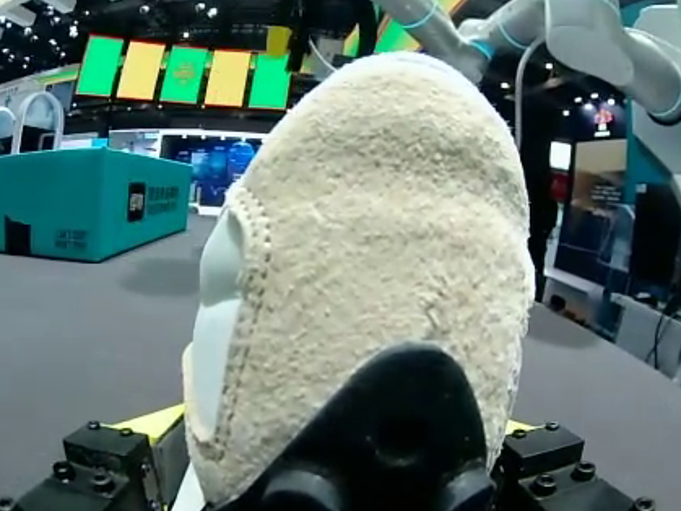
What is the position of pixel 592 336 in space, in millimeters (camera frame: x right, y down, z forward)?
(304, 89, 324)

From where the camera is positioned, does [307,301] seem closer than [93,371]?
Yes

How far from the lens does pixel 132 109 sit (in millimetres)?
4968

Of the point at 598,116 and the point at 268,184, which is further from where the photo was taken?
the point at 598,116

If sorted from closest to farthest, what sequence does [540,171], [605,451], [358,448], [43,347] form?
[358,448] → [605,451] → [43,347] → [540,171]

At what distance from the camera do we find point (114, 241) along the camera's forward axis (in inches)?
15.03

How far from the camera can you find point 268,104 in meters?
5.96

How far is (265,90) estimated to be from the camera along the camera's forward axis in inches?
230.73

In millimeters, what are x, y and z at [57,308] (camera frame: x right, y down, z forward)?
(-226, 36, 204)

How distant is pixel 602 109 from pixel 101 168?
6.36 m

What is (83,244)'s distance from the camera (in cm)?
33.4

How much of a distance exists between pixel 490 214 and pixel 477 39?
76.9cm

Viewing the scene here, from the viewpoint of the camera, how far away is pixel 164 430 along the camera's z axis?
0.270 ft

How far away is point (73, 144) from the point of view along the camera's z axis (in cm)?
469.8

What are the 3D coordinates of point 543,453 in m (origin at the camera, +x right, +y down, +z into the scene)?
(0.051, 0.048, 0.064)

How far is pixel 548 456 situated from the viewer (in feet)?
0.21

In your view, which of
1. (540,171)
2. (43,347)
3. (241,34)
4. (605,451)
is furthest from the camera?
(241,34)

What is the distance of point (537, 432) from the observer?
7.7cm

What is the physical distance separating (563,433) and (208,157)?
21.317 ft

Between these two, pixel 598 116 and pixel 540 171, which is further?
pixel 598 116

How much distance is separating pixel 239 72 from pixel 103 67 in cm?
262.1

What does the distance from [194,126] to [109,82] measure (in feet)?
6.33

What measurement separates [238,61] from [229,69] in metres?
0.22
